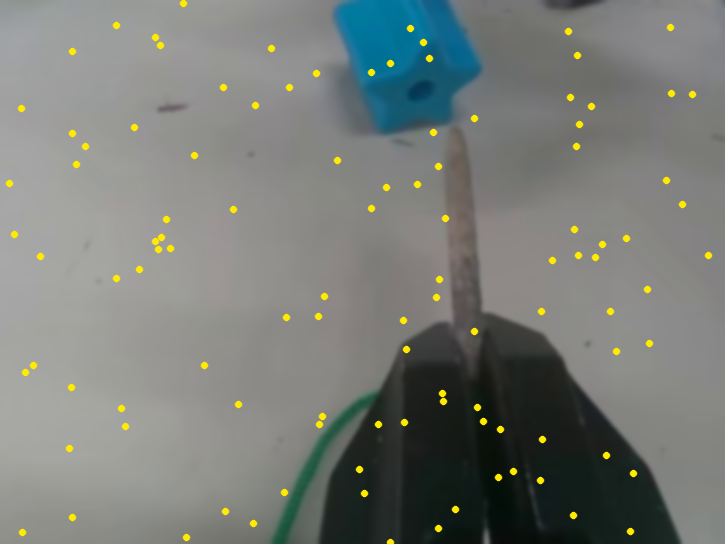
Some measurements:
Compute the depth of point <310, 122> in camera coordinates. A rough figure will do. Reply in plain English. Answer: About 0.17 meters.
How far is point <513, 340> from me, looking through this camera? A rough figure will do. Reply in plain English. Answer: That's 0.08 meters.
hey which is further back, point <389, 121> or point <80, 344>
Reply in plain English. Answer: Point <389, 121> is deeper.
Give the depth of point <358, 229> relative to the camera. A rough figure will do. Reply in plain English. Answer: That's 0.15 meters.
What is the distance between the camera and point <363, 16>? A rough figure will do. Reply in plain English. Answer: Approximately 0.16 meters.
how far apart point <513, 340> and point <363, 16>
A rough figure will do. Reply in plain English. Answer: About 0.11 meters.
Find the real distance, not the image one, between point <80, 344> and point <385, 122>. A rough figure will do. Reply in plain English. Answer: The distance is about 0.09 meters.
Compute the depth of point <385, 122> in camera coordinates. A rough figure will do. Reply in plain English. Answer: It's about 0.16 meters away.
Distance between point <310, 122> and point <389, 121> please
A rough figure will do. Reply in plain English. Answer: It's about 0.02 meters.
